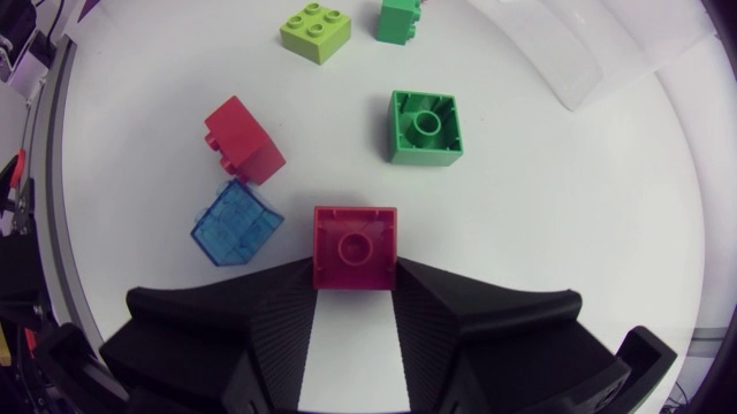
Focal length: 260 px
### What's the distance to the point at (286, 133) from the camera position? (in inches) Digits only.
5.3

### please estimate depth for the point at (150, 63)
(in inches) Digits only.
5.7

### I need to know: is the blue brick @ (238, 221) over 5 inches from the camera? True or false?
False

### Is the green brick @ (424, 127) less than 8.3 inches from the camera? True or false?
True

